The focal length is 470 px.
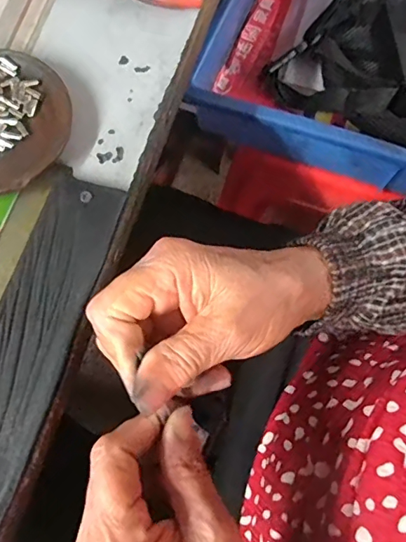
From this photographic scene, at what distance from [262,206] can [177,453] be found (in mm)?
455

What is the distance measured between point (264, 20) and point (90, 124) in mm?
352

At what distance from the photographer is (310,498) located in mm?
300

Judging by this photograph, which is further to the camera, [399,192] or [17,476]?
[399,192]

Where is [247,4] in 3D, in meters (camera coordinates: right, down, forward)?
(0.052, -0.317, 0.556)

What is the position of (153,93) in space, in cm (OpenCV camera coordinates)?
(-3.6, -12.9, 33.6)

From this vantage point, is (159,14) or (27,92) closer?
(27,92)

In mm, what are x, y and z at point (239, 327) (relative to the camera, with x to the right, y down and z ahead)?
(16, 25, 214)

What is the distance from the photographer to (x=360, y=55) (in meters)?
0.552

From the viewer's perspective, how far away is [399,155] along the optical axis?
1.405 ft

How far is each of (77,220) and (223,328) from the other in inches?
5.21

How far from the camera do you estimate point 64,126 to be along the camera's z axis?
1.022ft

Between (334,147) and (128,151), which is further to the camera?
(334,147)

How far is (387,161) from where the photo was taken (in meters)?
0.437

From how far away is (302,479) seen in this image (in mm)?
309

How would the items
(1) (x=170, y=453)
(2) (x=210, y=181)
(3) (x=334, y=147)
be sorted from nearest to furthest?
(1) (x=170, y=453), (3) (x=334, y=147), (2) (x=210, y=181)

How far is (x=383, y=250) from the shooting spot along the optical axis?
26.4cm

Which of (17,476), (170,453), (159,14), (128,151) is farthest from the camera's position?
(159,14)

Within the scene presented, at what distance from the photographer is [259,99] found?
537mm

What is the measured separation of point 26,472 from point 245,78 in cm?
46.1

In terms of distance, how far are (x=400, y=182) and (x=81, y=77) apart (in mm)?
314

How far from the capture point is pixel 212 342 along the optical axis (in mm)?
209

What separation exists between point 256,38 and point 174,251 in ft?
1.468
